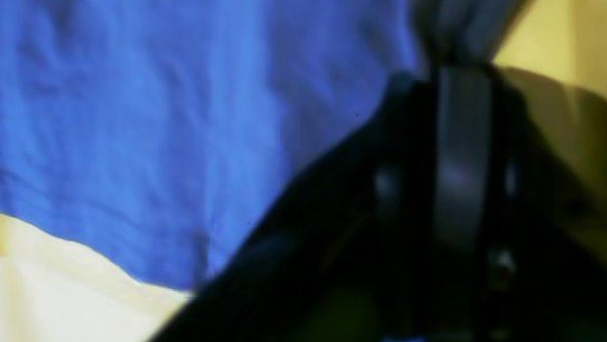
The distance between the lens and the point at (120, 315) is 22.8 cm.
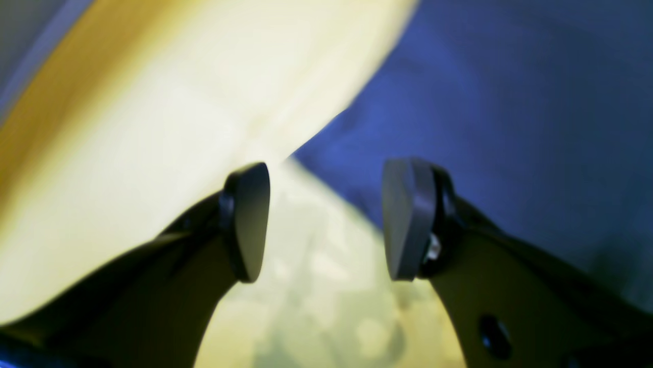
The distance between the lens and the point at (515, 201) is 22.3 cm.
